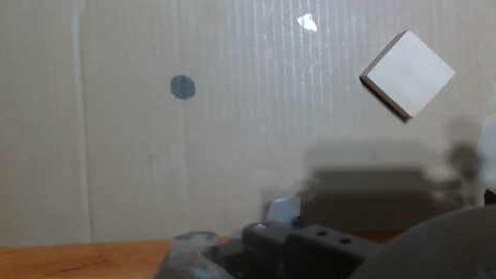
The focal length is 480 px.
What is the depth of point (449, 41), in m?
0.42
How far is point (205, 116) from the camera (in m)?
0.42
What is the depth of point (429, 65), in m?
0.37
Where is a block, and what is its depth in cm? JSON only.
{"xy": [407, 75], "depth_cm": 36.9}
